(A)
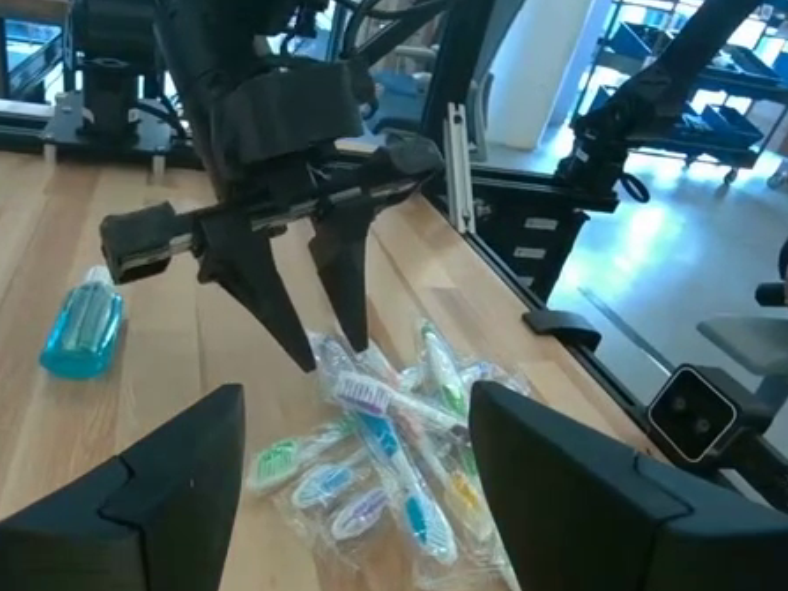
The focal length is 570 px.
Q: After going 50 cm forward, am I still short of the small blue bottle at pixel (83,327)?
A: no
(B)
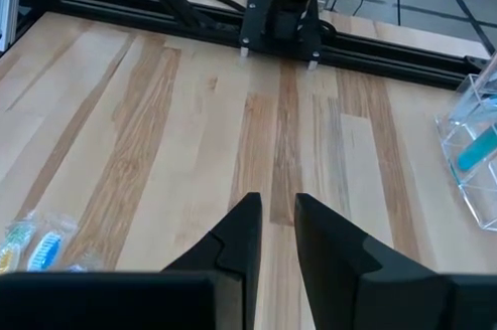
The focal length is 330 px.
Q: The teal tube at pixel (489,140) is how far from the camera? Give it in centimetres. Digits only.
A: 38.0
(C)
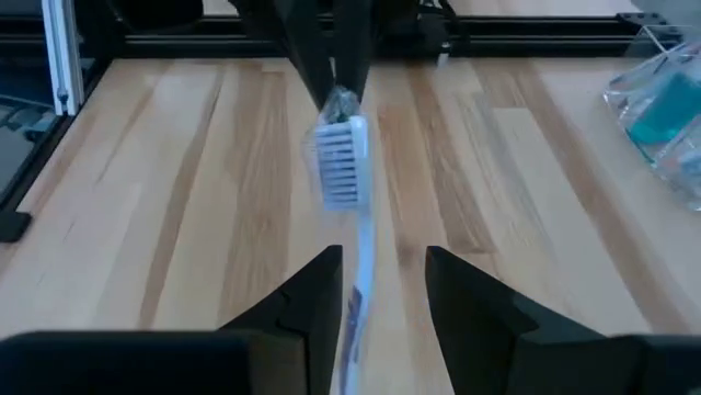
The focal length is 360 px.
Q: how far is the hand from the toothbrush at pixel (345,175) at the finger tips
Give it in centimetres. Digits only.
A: 2.9
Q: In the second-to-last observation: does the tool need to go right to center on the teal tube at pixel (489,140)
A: yes
